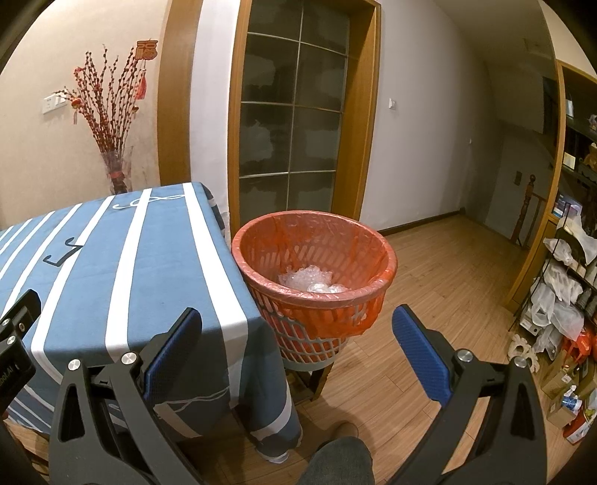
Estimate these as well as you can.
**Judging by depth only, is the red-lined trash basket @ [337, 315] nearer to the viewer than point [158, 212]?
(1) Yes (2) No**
(1) Yes

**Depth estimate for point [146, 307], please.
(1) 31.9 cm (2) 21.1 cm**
(2) 21.1 cm

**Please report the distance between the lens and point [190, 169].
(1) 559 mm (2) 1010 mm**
(2) 1010 mm

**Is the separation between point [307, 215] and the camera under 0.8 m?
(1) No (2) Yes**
(2) Yes

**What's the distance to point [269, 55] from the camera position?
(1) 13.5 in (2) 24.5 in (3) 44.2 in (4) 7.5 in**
(3) 44.2 in

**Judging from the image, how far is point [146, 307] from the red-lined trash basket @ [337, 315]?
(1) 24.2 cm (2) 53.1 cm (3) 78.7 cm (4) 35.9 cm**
(1) 24.2 cm

